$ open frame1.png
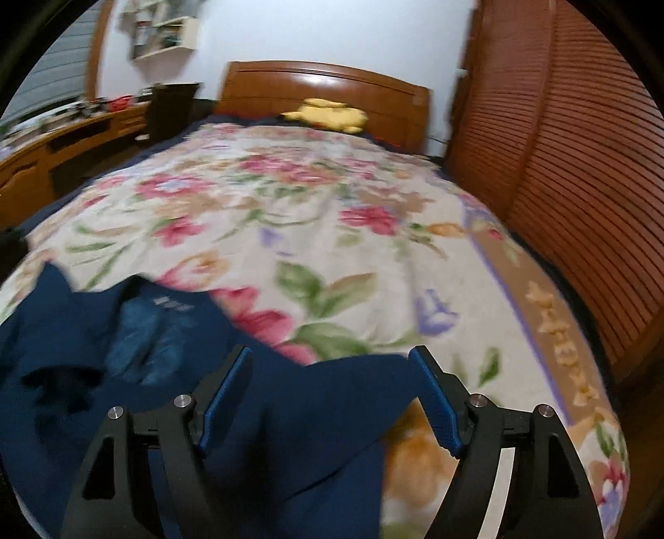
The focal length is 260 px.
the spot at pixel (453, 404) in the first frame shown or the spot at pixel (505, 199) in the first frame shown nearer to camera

The spot at pixel (453, 404) in the first frame shown

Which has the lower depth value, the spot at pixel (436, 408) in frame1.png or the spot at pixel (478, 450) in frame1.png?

The spot at pixel (478, 450) in frame1.png

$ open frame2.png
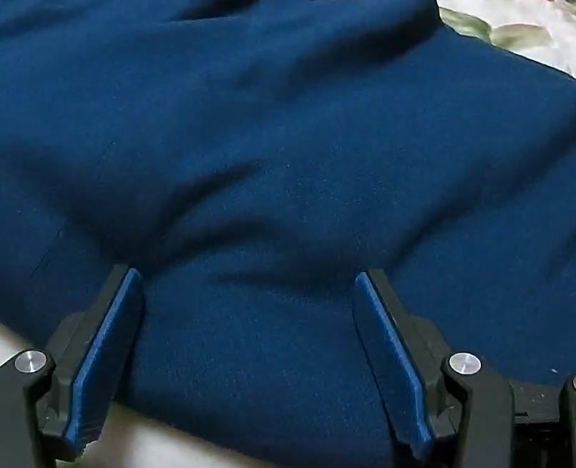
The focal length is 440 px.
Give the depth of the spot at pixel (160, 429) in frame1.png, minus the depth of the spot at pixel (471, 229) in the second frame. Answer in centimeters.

-7.7 cm

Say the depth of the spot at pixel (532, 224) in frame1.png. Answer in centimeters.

56.3 cm

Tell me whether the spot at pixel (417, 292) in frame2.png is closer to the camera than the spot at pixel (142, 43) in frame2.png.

Yes

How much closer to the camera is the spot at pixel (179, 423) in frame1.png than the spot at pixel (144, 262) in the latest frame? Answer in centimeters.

5.9 cm

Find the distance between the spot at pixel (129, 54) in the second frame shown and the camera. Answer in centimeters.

15.4 cm

